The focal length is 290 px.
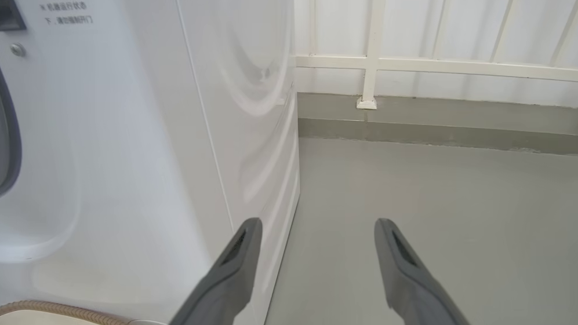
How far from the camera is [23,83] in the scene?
21.5cm

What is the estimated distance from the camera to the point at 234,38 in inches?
11.44

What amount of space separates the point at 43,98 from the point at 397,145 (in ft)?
3.200

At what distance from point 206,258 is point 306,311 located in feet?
1.031

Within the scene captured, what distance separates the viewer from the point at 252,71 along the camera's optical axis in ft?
1.139

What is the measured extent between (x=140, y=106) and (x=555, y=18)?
4.507ft

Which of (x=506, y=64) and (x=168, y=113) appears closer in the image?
(x=168, y=113)

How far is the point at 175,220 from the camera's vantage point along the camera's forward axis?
0.234m

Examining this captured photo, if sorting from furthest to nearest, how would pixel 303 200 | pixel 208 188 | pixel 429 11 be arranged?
pixel 429 11, pixel 303 200, pixel 208 188

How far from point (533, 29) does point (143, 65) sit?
4.373ft

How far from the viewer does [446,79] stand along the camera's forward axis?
1160 millimetres

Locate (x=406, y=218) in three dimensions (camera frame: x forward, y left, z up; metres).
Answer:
(0.690, -0.296, -0.141)

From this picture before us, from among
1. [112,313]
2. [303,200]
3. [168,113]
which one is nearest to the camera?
[168,113]

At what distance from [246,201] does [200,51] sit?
0.170 metres

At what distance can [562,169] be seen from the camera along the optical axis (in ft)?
2.767

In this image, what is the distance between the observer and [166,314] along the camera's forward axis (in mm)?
333

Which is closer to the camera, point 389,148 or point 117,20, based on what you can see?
point 117,20

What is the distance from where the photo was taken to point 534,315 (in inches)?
17.64

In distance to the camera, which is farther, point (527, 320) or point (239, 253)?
point (527, 320)

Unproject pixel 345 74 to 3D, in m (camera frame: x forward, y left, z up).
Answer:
(1.188, -0.227, 0.351)

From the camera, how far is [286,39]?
1.689ft

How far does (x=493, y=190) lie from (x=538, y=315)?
1.319 feet

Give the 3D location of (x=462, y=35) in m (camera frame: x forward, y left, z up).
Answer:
(1.069, -0.639, 0.470)
